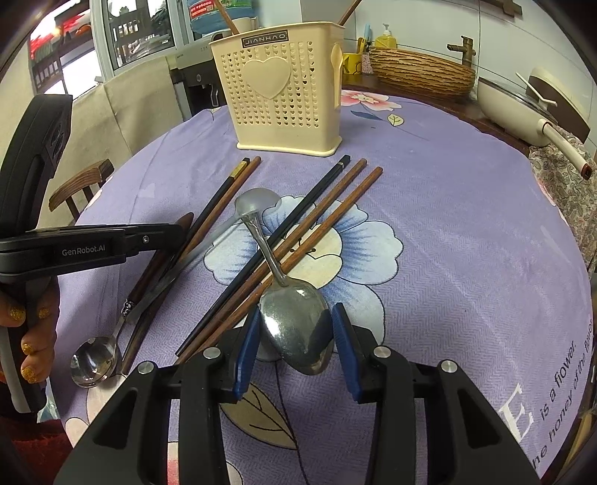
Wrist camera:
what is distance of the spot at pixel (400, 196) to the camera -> About 19 centimeters.
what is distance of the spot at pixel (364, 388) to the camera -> About 6 centimeters.
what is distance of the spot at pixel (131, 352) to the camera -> About 11 centimeters.
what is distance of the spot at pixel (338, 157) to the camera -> About 24 centimeters.
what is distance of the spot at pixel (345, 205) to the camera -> About 18 centimeters.
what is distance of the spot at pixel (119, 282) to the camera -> About 15 centimeters.
